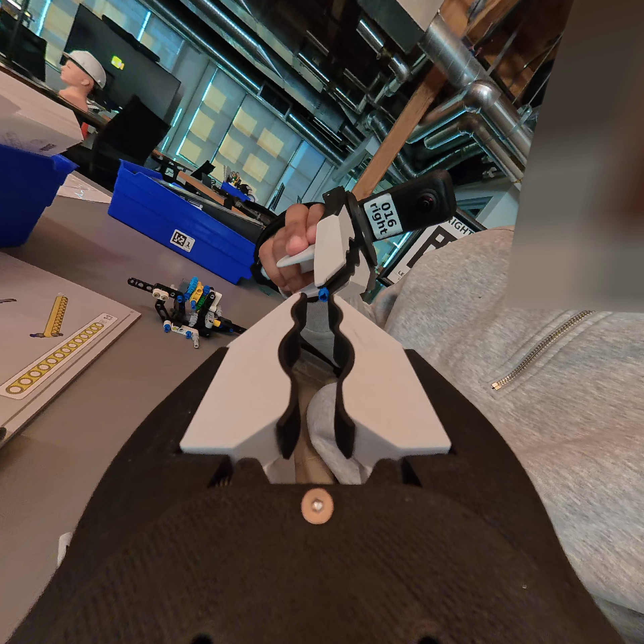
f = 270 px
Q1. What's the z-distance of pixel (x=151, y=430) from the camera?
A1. 6.8cm

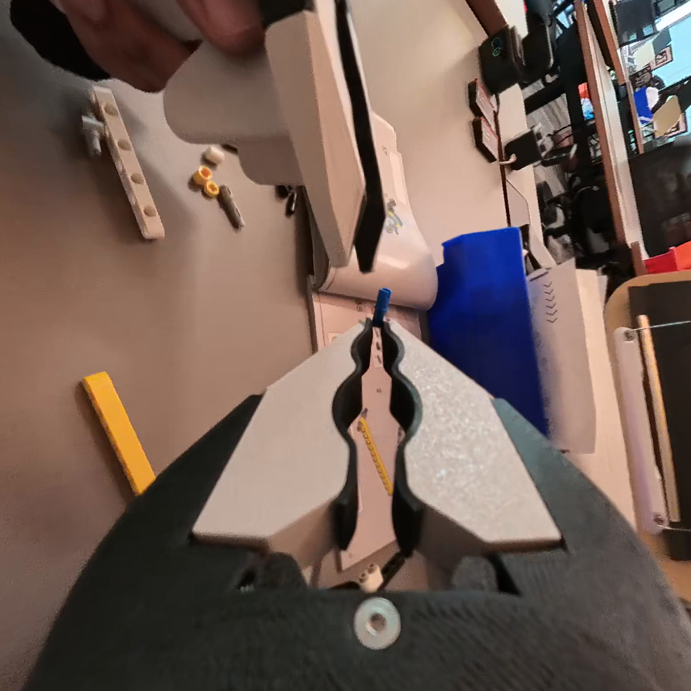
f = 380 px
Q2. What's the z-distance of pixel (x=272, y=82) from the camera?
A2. 11.9cm

